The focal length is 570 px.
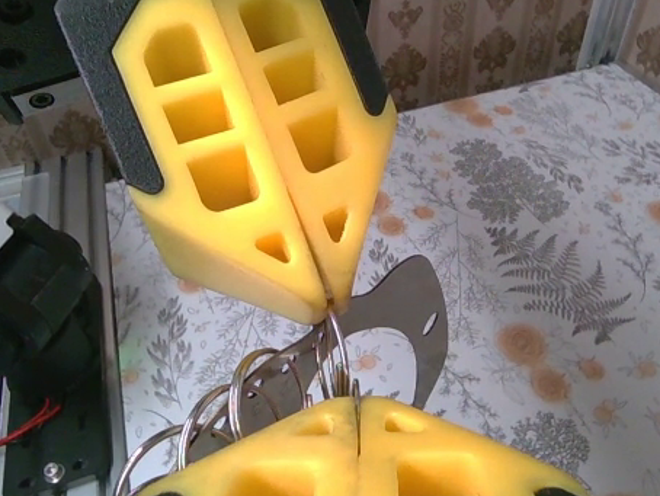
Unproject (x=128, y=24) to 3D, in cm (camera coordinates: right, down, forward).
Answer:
(-3.5, -3.9, 9.7)

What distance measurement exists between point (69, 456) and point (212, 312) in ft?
0.513

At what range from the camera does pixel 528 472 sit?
67 mm

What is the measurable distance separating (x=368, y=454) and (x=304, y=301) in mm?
35

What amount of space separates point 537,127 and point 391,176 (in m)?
0.206

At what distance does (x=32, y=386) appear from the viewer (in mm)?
430

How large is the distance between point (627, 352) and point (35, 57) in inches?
18.79

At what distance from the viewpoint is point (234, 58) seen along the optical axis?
0.328 feet

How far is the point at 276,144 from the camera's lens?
0.101 m

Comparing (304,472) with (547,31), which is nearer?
(304,472)

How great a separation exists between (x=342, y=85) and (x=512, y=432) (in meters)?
0.385

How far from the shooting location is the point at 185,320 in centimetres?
51.4

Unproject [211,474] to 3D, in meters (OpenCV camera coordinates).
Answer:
(-0.014, 0.027, 0.070)

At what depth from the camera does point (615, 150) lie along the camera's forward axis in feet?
2.116

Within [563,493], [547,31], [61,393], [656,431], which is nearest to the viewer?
[563,493]

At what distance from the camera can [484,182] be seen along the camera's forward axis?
0.619m

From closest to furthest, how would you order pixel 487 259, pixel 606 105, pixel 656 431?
pixel 656 431, pixel 487 259, pixel 606 105

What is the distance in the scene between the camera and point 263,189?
10.0cm

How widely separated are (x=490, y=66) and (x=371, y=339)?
0.510 metres

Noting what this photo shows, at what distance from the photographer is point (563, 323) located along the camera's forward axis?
48.8 cm

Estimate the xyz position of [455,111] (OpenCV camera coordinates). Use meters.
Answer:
(0.162, -0.176, 0.716)

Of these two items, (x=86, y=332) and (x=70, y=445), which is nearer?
(x=70, y=445)

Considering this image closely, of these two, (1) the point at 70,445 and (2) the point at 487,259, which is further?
(2) the point at 487,259
